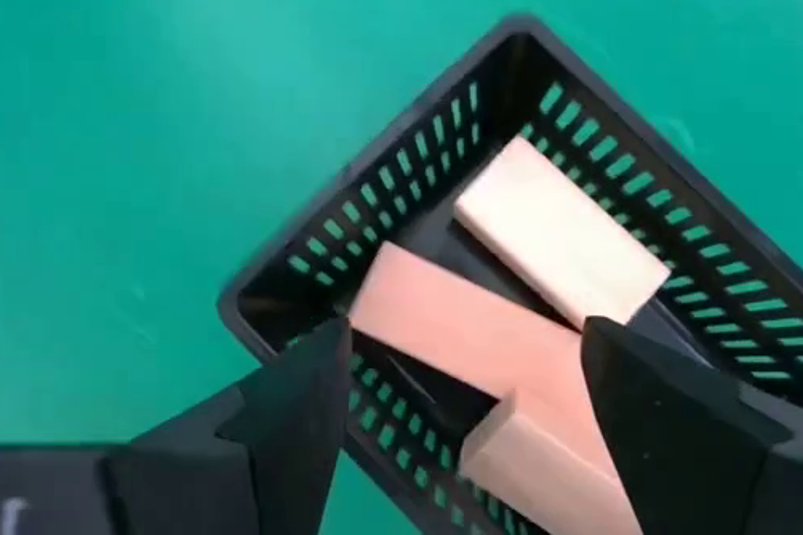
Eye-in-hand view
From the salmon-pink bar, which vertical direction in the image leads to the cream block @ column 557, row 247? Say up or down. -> up
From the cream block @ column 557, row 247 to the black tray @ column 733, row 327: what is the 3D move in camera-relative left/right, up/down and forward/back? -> right: 56 mm / down: 24 mm / forward: 5 mm
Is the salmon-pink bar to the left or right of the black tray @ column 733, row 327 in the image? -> left
